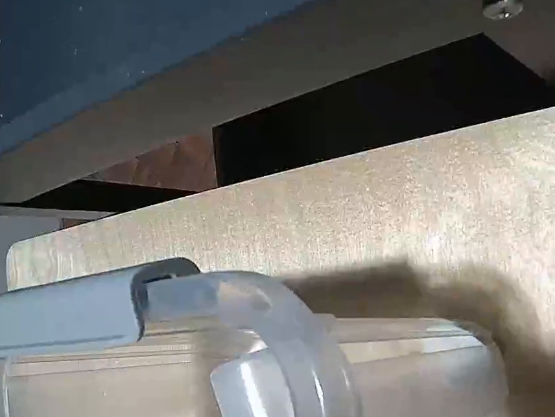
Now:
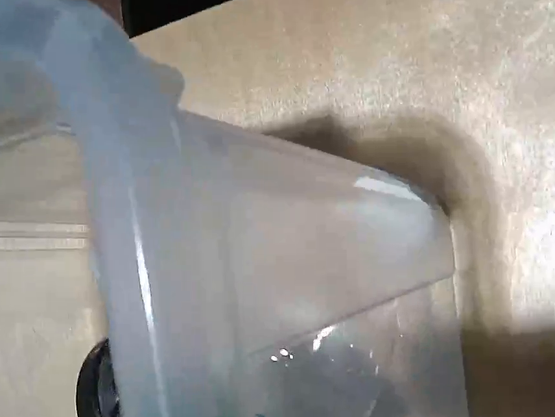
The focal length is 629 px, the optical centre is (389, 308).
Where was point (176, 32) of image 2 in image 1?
[272, 184]
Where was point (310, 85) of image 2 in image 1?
[388, 235]
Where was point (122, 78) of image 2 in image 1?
[314, 344]
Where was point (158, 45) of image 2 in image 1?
[259, 190]
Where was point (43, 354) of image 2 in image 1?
out of view
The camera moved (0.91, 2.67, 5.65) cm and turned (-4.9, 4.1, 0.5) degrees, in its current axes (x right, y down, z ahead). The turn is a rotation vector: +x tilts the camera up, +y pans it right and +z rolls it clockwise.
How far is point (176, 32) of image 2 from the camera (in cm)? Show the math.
Match in image 1: (272, 184)
Lens distortion: too large to triangulate
Estimated depth ≈ 27.6 cm
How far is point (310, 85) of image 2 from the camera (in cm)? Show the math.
Match in image 1: (388, 235)
Lens distortion: small
Corrected for the turn = (388, 235) rotated by (4.9, -4.1, -0.5) degrees = (342, 180)
Parallax in y = 180 − 85 = 95 px
Pixels from centre = 180 − 308 = -128 px
Depth = (focal length × move down − pixels from centre × move ahead) ÷ parallax = (629 × 2.67 − (-128) × 5.65) ÷ 95 = (1679.43 − (-723.2)) ÷ 95 = 2402.63 ÷ 95 = 25.3 cm
